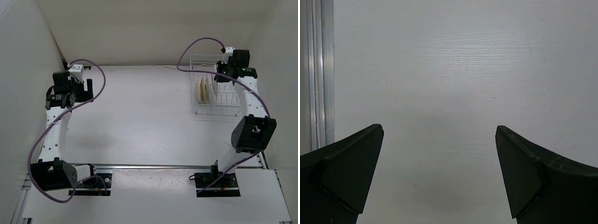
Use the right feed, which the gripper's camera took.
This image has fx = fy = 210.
How far to the side of the end effector does the metal rail @ x=321, y=63 lie (centimetres)? Tell me briefly. Answer: Roughly 23.8 centimetres left.
Estimate how far from the lens the metal rail @ x=321, y=63 is. [centimetres] Answer in a sentence. Answer: The camera is 39.7 centimetres from the metal rail @ x=321, y=63.
